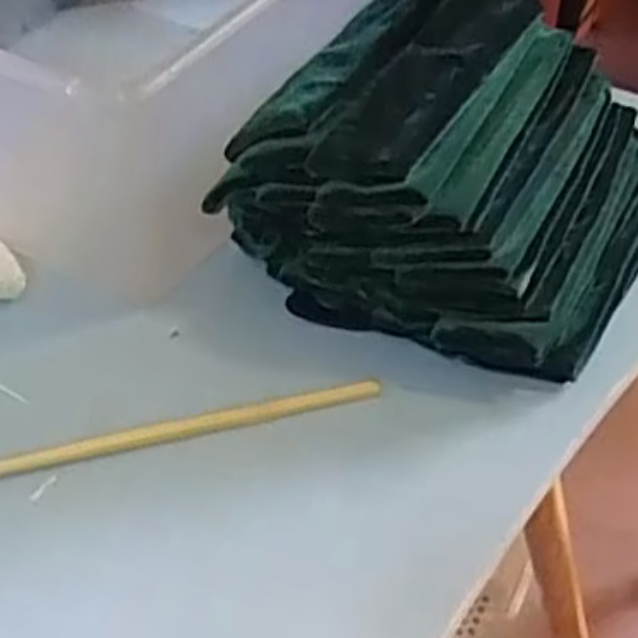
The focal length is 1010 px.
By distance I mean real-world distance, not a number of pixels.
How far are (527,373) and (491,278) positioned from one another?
0.185 feet

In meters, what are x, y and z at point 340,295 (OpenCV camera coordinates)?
(0.010, -0.011, 0.480)

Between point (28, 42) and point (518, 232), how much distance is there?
40.0 cm

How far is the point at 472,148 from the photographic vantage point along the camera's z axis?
44.8 centimetres

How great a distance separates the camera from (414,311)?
18.55 inches

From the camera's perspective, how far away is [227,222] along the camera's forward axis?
20.53 inches

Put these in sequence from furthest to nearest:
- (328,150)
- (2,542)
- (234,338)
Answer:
(234,338) → (328,150) → (2,542)

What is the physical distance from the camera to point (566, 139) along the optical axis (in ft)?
1.61

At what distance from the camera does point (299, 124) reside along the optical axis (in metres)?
0.45

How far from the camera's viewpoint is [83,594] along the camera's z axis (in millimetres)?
397

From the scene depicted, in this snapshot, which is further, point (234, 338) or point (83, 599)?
point (234, 338)

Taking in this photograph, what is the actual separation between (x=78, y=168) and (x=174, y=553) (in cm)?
19.9

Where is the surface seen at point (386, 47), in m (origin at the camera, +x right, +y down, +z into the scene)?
(0.033, -0.131, 0.483)

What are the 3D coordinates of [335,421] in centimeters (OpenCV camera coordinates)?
(0.7, 4.4, 45.3)

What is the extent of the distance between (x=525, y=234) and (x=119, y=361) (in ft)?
0.64

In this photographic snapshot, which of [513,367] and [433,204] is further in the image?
[513,367]

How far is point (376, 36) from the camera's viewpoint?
491 mm

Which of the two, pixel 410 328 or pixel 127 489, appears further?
pixel 410 328

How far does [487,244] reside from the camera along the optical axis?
435 millimetres

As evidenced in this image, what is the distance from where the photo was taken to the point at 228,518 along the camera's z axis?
0.44 m

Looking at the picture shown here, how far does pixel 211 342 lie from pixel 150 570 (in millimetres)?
116

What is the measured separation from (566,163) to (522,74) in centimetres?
4.8

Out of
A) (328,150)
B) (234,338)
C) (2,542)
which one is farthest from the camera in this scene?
(234,338)
